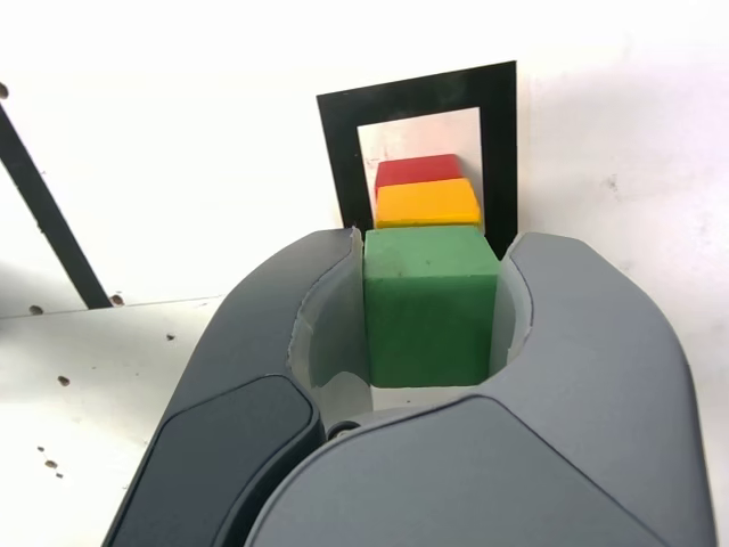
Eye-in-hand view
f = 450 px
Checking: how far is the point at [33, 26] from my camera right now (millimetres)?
Around 218 millimetres
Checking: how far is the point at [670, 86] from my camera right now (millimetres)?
Around 207 millimetres
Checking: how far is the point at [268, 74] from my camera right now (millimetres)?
Around 220 millimetres
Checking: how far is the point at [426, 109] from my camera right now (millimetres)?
Around 222 millimetres
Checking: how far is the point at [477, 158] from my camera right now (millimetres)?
Around 232 millimetres
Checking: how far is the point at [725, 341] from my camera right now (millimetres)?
Around 274 millimetres
